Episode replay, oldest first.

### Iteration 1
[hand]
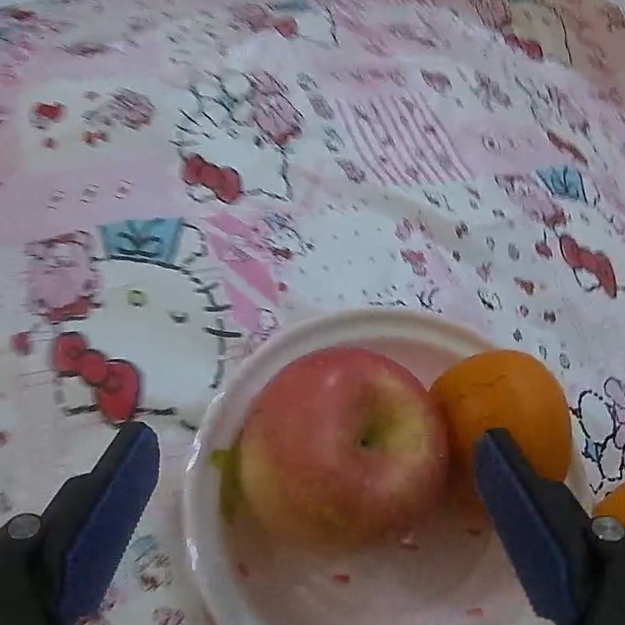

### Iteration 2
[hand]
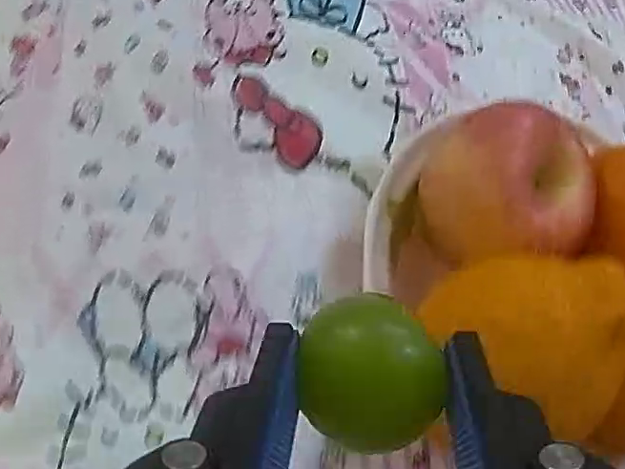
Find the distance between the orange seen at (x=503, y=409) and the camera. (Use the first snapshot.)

I'd say 181 millimeters.

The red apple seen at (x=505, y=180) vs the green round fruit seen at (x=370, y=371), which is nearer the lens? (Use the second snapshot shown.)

The closer one is the green round fruit.

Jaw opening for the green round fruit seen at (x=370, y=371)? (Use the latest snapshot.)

34 millimeters, roughly.

